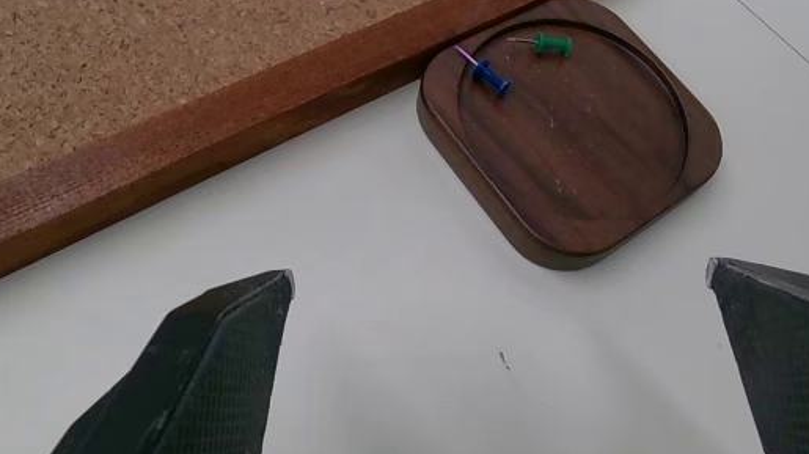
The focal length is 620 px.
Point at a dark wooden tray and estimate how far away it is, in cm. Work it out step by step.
Position in the image: (597, 142)
Opposite edges: (493, 28), (647, 226)
Apparent size = sqrt((647 - 493)**2 + (226 - 28)**2) = 251 px
Actual size ~ 8.7 cm
Distance from the camera = focal length * actual size / apparent size = 620 * 8.7 / 251 = 21.5 cm
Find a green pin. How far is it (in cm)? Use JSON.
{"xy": [544, 43], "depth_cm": 22.0}
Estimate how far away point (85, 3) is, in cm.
19.5
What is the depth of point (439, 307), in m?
0.184
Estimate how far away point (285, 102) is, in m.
0.190
